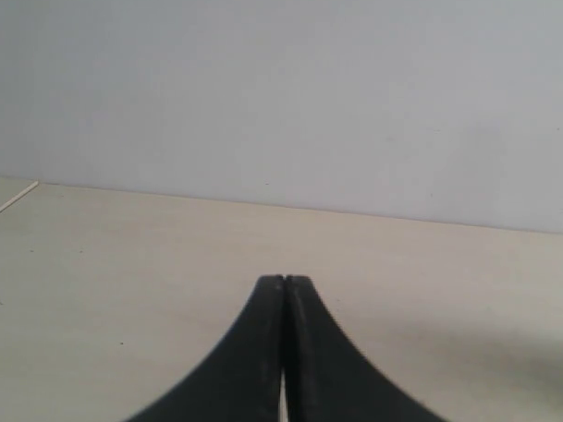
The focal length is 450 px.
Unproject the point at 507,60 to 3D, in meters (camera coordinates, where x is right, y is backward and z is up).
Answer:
(0.290, -0.579, 0.194)

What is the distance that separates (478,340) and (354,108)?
32.8 centimetres

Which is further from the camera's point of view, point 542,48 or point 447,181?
point 447,181

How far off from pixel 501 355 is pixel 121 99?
0.56 m

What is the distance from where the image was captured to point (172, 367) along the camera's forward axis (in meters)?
0.40

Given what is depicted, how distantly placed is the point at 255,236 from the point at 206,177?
0.14 metres

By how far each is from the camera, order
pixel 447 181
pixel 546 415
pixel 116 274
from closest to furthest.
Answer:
1. pixel 546 415
2. pixel 116 274
3. pixel 447 181

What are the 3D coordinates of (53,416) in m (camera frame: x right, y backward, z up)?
(-0.168, -0.348, -0.151)

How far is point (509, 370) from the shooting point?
425 mm

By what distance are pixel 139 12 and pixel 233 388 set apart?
0.60 m

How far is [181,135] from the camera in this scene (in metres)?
0.66

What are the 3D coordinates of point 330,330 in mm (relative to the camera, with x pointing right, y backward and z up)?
(10, -90, -23)

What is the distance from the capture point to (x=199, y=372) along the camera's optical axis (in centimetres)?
7.4

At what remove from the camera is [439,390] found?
39.9 centimetres

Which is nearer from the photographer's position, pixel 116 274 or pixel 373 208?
pixel 116 274

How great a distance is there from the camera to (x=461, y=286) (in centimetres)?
54.1

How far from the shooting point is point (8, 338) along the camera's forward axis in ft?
1.35

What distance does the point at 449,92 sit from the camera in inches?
23.78

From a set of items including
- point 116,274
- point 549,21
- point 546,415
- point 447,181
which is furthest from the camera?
point 447,181

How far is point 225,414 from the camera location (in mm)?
62

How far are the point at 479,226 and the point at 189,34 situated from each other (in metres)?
0.50

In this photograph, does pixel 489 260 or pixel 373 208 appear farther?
pixel 373 208

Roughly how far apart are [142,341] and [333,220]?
33.7 cm
